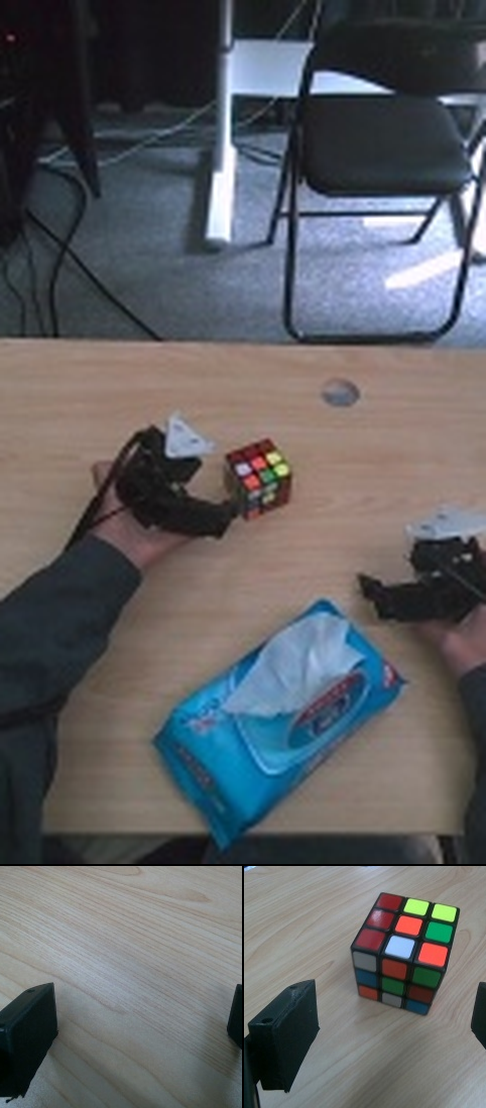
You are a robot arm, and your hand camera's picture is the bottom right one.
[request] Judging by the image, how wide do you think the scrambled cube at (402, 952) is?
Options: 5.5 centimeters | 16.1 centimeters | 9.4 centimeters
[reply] 5.5 centimeters
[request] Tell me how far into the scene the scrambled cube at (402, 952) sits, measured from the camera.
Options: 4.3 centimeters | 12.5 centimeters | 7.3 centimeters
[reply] 12.5 centimeters
